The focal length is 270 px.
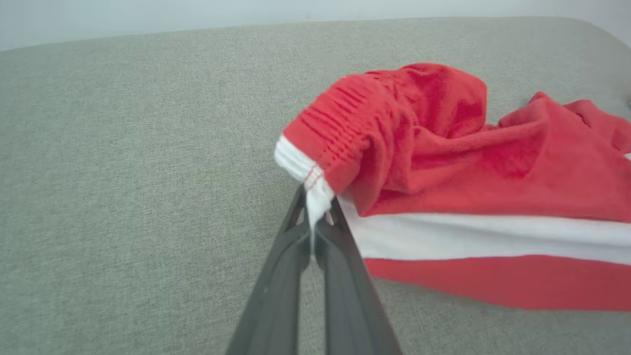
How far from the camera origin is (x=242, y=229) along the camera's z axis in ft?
0.537

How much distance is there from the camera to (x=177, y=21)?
0.399 metres

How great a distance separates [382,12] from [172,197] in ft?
1.652

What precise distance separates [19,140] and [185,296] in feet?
0.588

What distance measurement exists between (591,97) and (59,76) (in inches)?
21.16

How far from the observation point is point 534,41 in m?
0.347

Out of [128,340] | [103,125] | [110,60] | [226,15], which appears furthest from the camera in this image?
[226,15]

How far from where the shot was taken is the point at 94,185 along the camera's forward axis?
0.550 feet

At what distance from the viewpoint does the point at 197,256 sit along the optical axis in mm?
153

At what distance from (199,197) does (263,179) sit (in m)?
0.042

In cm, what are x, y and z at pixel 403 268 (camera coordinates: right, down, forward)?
(5.0, 5.3, 15.8)

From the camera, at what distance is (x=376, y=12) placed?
48.4cm

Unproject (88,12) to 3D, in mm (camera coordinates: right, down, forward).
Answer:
(-330, -239, 352)

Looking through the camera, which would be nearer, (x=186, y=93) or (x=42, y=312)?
(x=42, y=312)

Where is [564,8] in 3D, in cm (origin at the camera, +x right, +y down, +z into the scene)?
(59.4, -40.2, 59.6)

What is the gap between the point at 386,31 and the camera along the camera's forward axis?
0.314 metres

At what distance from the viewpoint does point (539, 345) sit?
0.158 m

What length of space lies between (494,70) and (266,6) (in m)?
0.349

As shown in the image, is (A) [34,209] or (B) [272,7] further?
(B) [272,7]

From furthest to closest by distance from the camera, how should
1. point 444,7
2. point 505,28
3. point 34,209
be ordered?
point 444,7
point 505,28
point 34,209

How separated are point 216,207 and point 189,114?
8.6 cm

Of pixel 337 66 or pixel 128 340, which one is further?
pixel 337 66

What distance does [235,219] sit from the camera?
16.6cm
